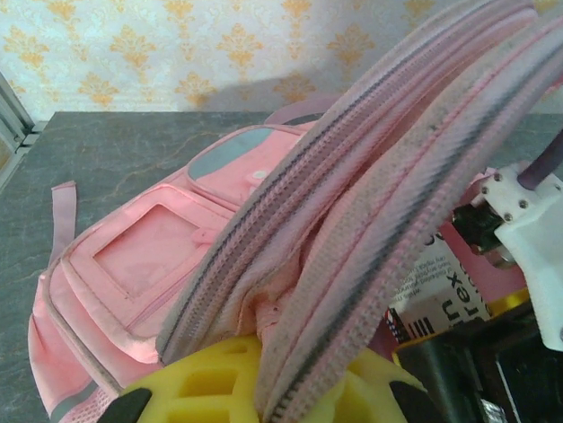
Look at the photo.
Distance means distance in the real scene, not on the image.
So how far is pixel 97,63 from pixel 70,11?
0.067m.
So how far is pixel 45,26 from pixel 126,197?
0.242m.
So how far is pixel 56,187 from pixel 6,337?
0.188m.
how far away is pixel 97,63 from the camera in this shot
0.475m.
